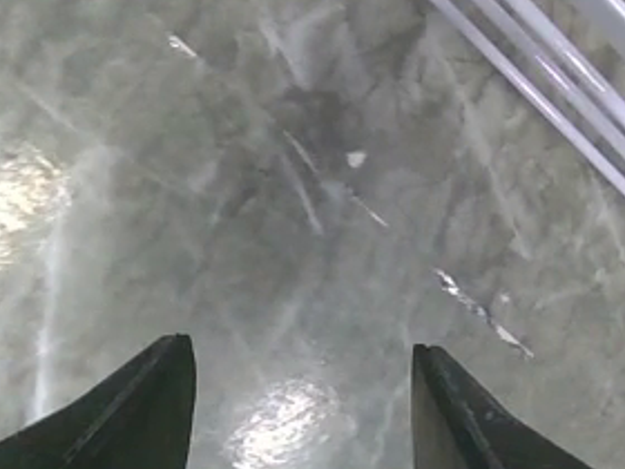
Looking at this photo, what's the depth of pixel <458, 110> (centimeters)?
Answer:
The camera is 25.3 centimeters from pixel <458, 110>.
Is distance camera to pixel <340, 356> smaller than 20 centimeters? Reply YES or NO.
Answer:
NO
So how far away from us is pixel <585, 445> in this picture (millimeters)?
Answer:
269 millimeters from the camera.
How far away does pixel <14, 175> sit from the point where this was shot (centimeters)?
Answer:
I'd say 23.2 centimeters.
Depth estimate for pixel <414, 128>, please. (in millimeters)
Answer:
It's roughly 251 millimeters from the lens.
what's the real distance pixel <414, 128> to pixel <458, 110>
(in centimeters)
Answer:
It comes to 1.4 centimeters.
